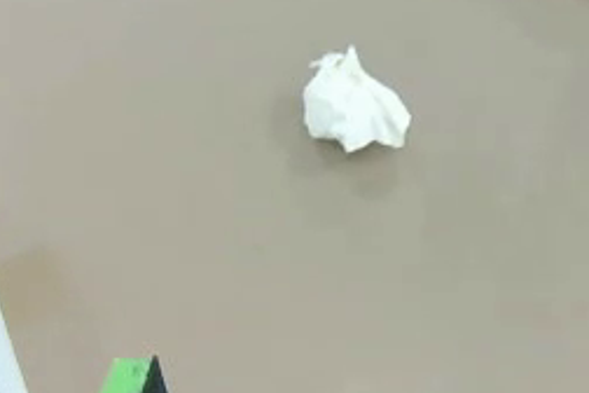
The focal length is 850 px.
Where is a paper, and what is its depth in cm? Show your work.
Position in the image: (356, 113)
Opposite edges: (320, 139), (379, 83)
Size in the image = sqrt((379 - 320)^2 + (139 - 83)^2) = 81 px
Physical size: about 4.7 cm
Depth = focal length * physical size / size in the image = 850 * 4.7 / 81 = 49.3 cm
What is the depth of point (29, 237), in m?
0.47
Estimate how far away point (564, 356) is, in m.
0.47
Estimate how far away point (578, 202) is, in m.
0.51
